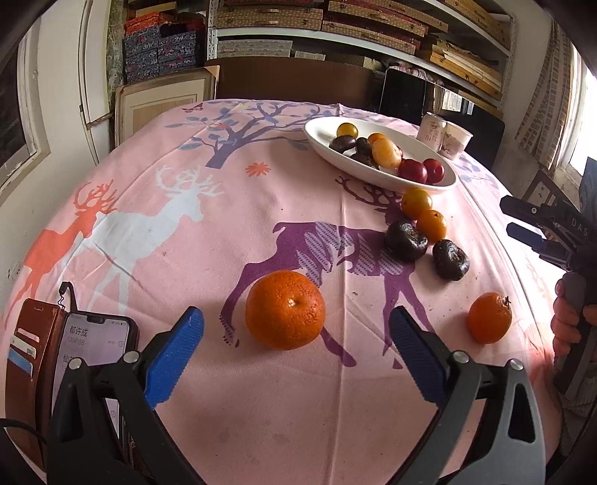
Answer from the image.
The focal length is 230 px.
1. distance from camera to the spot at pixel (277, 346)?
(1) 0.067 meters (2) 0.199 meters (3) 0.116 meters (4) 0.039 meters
3
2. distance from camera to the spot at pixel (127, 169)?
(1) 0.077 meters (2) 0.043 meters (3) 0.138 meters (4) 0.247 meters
4
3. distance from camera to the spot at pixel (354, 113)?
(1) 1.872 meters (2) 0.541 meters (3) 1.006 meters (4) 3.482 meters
2
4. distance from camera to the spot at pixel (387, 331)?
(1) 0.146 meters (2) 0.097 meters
1
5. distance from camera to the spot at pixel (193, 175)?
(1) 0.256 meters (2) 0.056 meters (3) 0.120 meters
1
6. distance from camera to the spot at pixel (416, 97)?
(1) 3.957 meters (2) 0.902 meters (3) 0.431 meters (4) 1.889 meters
2
